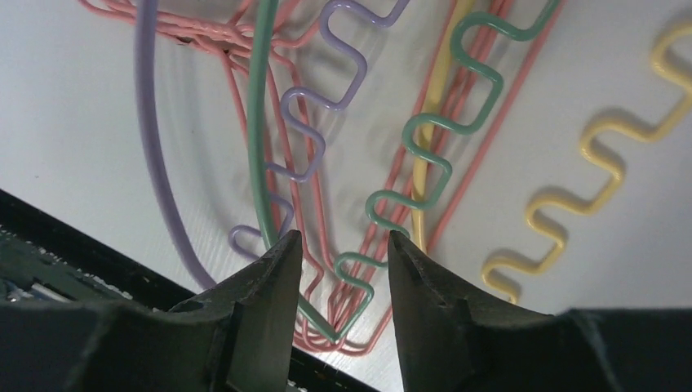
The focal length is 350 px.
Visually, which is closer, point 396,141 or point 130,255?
point 396,141

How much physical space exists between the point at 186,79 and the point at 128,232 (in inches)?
5.57

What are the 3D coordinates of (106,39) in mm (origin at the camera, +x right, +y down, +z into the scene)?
(-150, -97, 215)

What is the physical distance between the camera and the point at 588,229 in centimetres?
20.2

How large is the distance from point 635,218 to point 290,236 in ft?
0.627

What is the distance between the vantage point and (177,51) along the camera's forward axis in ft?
0.685

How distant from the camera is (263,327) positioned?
0.257 ft

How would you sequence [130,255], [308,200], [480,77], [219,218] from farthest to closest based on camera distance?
[130,255] → [219,218] → [308,200] → [480,77]

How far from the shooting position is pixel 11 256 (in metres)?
0.316

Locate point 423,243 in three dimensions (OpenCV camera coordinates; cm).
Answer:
(4.7, 3.0, 22.2)

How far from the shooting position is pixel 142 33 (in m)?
0.204

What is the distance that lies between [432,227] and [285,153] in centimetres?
10.3

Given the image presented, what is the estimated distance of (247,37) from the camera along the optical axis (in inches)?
7.73

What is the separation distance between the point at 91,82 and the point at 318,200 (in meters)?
0.169

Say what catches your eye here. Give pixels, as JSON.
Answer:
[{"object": "green wavy hanger", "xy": [261, 122]}]

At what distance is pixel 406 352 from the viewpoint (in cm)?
10.2

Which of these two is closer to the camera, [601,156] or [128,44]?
[601,156]

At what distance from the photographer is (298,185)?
0.230 m
